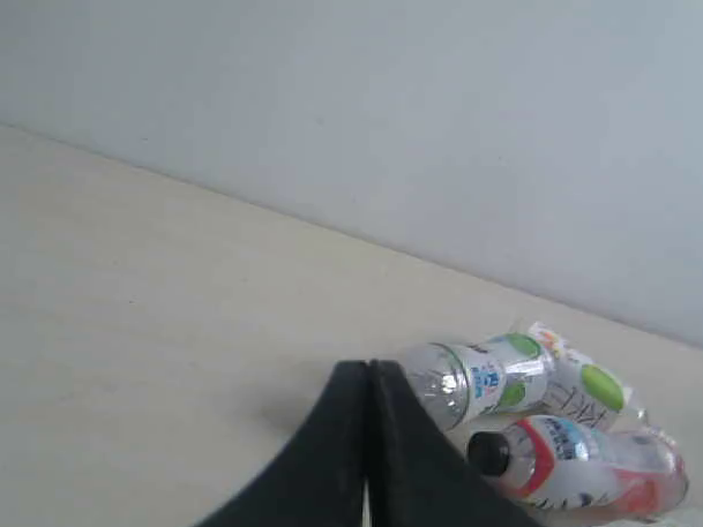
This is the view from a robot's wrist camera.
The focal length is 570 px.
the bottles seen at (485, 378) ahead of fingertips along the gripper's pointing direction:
29.1 centimeters
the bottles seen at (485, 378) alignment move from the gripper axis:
right by 9.3 centimeters / down by 18.5 centimeters
